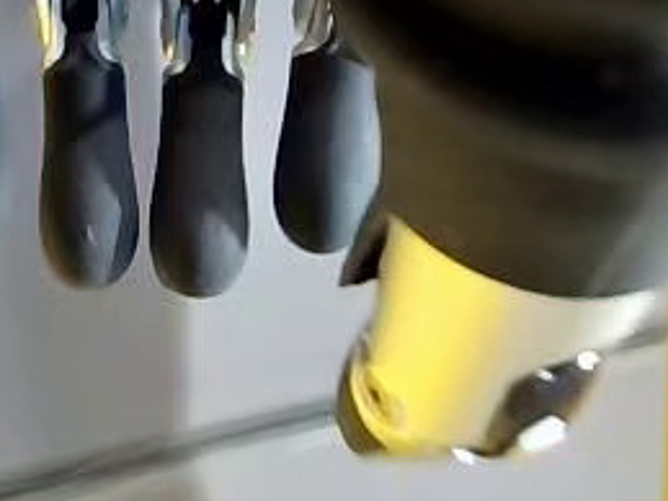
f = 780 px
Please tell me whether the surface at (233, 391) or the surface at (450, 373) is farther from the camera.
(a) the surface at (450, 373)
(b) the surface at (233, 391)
b
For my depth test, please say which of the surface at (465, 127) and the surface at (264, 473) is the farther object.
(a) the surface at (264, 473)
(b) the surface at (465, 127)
a
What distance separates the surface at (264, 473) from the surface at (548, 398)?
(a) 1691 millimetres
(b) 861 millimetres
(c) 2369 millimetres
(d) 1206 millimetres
b
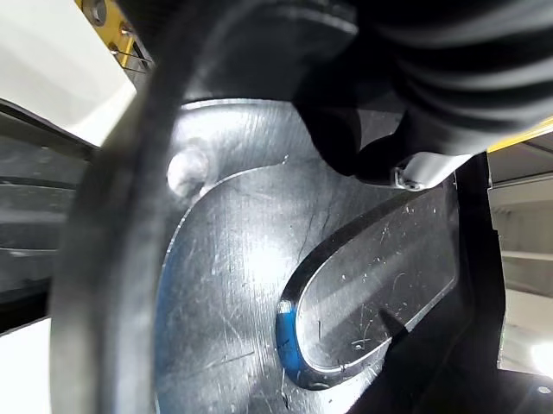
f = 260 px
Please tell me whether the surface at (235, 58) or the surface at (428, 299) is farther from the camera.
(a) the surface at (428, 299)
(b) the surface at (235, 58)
a
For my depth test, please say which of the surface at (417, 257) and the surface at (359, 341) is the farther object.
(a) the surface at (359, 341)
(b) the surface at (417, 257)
b
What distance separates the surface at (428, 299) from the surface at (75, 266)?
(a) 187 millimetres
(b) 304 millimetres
a
